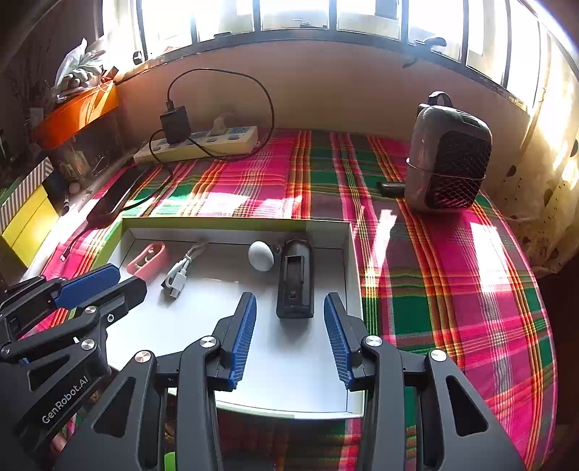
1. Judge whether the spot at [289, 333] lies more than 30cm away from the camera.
Nope
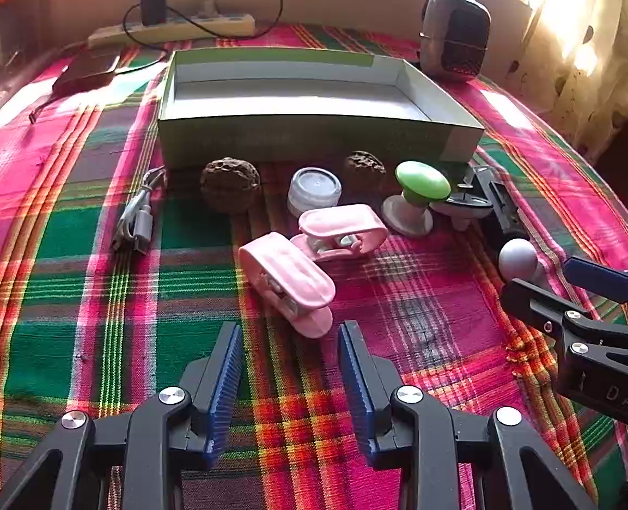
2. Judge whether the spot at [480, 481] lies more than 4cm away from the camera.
Yep
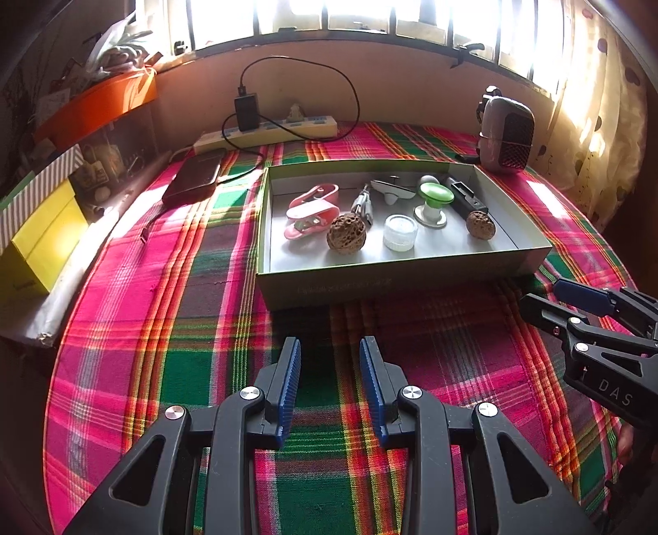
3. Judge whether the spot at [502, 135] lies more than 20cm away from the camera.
Yep
